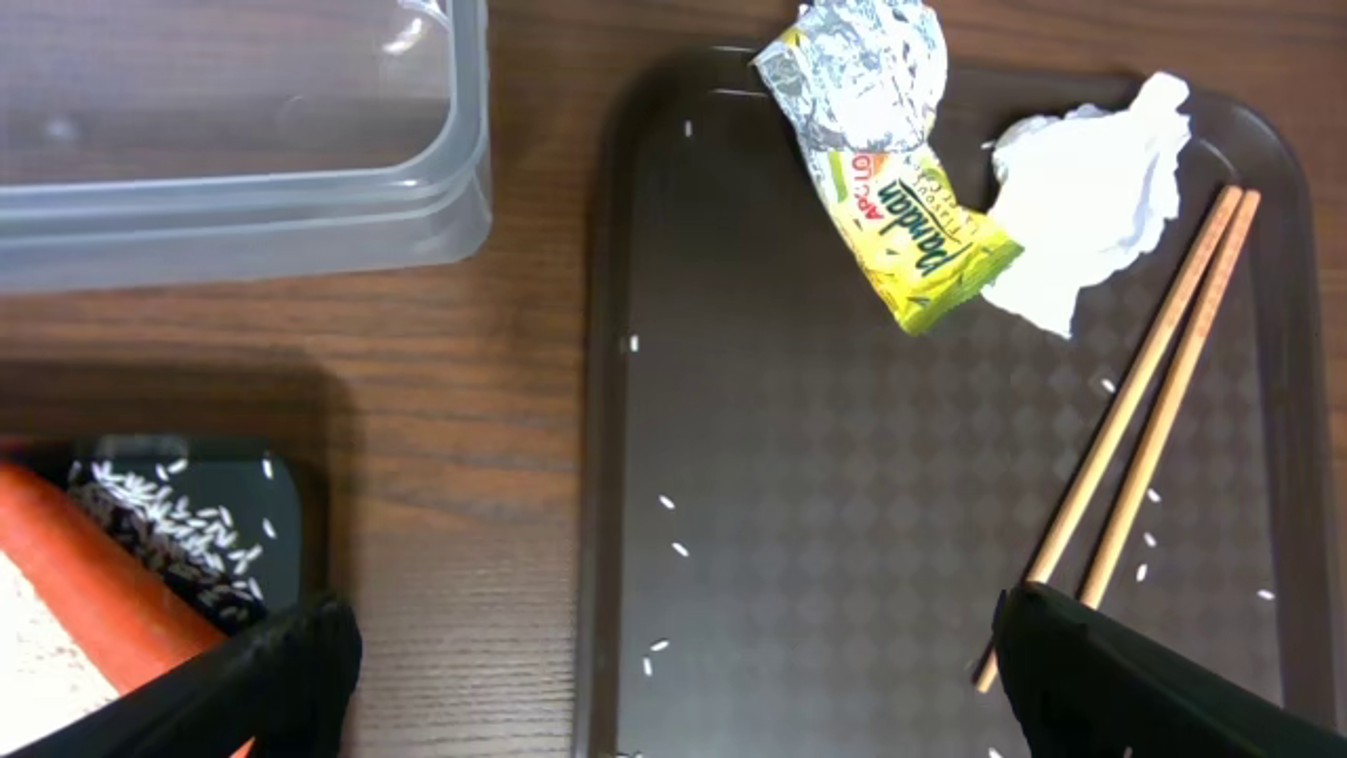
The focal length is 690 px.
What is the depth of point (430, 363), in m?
0.25
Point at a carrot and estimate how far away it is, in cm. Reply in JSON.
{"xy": [137, 630], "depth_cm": 20.8}
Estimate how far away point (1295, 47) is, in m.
0.31
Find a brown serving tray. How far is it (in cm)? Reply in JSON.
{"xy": [857, 451], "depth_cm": 26.6}
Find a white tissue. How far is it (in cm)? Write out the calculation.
Position in the image: (1087, 165)
Opposite edges: (998, 198), (1176, 210)
Size in pixels = √((1176 − 998)² + (210 − 198)²) = 178 px
Real size ≈ 7.4 cm
Distance from the camera = focal length × real size ÷ size in pixels = 690 × 7.4 ÷ 178 = 28.7 cm
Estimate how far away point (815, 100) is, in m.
0.25
